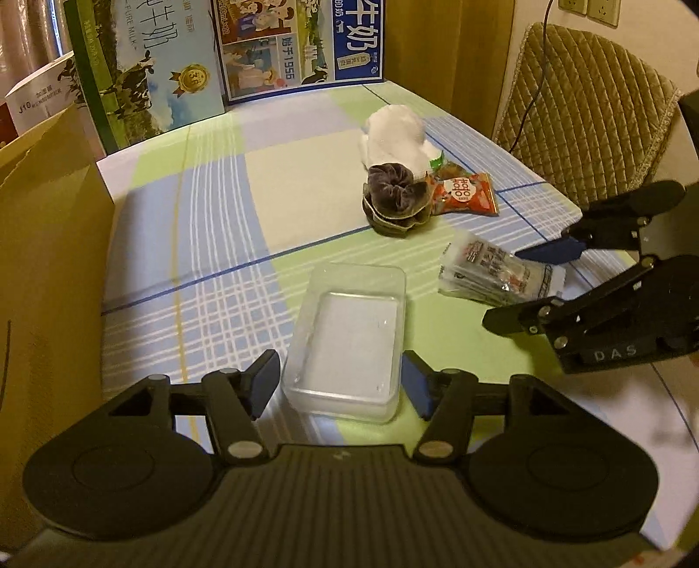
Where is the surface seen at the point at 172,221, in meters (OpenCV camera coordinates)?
(-0.157, -0.051, 0.271)

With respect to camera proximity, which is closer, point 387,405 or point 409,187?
point 387,405

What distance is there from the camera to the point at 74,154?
0.193 metres

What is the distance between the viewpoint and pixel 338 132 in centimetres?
37.3

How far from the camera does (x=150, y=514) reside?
0.037 m

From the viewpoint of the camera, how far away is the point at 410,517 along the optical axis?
0.138ft

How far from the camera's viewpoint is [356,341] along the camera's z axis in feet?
0.599

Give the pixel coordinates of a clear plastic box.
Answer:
[350, 337]

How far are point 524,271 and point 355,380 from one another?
0.131m

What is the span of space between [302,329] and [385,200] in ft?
0.376

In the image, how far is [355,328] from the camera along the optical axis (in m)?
0.190

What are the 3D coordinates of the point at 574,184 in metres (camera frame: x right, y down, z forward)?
(0.545, -0.215, 0.595)

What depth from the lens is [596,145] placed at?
50.3 centimetres

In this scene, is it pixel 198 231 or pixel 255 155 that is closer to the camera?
pixel 198 231

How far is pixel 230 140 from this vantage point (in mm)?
371

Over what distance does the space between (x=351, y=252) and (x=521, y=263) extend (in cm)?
12.3

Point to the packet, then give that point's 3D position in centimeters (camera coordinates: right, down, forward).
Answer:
(498, 273), at (10.2, -0.2, 19.4)

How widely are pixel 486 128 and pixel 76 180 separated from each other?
3.305 ft

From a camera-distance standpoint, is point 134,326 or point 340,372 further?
point 134,326
